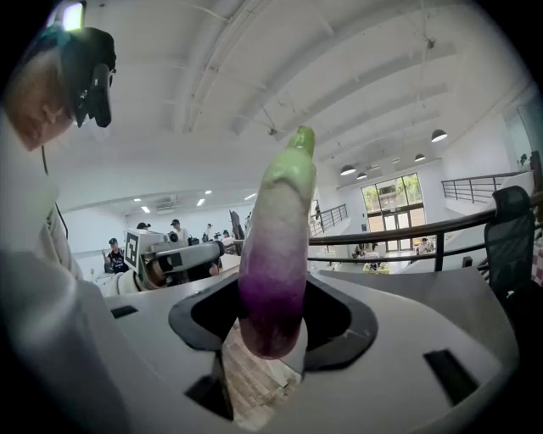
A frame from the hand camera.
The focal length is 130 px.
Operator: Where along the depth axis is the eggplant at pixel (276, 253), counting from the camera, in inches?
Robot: around 2.5 inches
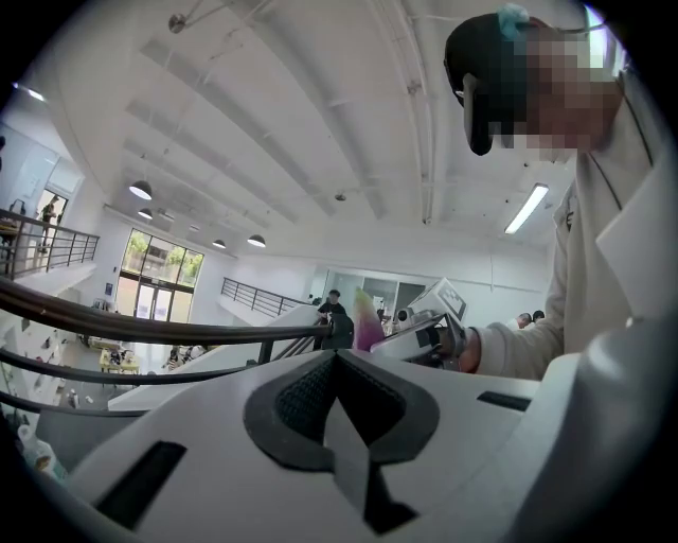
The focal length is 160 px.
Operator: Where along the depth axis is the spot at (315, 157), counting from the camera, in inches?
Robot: around 97.2 inches
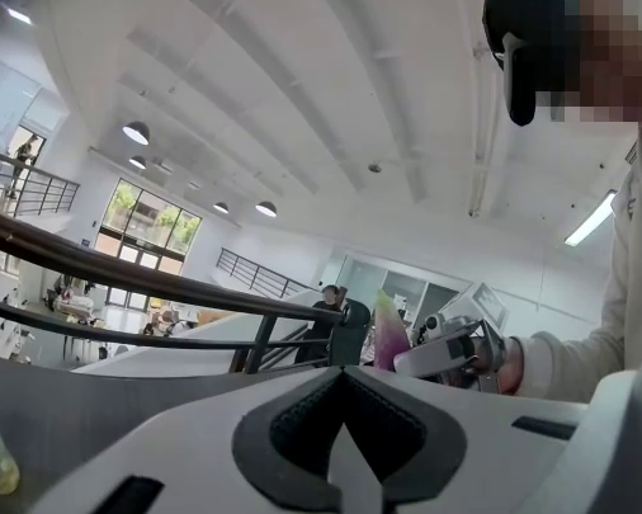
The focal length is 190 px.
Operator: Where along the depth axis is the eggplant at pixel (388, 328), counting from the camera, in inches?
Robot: around 7.3 inches
